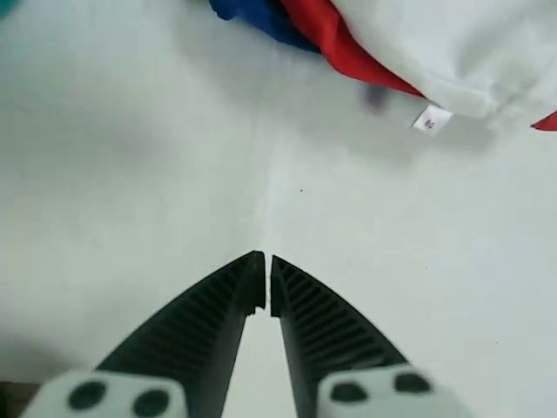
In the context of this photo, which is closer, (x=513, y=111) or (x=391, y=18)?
(x=391, y=18)

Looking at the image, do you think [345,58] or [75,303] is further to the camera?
[75,303]

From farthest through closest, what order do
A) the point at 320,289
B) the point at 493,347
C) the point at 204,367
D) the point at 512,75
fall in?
the point at 493,347
the point at 512,75
the point at 320,289
the point at 204,367

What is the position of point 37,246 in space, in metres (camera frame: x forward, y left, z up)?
(0.171, 0.109, -0.016)

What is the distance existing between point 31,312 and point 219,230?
0.294ft

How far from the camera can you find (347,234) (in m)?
0.205

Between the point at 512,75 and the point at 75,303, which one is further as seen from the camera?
the point at 75,303

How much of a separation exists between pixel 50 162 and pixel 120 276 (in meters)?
0.058

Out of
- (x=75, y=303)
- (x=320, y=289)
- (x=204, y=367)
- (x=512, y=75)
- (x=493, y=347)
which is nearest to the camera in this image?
(x=204, y=367)

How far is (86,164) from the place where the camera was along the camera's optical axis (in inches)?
6.73

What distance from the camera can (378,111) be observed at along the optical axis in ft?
0.650

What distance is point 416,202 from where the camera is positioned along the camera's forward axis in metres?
0.211

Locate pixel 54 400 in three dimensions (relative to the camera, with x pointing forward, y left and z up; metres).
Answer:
(0.069, 0.041, -0.034)

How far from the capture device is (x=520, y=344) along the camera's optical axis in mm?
243

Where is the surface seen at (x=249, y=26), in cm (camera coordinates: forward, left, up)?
(17.7, 1.7, 8.2)

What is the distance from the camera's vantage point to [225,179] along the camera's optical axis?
18.6 centimetres

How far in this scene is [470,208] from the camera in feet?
0.721

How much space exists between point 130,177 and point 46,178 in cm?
3.4

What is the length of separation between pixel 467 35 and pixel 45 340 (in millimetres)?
216

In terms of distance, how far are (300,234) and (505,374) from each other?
16.3cm

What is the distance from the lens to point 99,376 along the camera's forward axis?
75 millimetres

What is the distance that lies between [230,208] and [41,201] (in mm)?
80

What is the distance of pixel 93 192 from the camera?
173mm
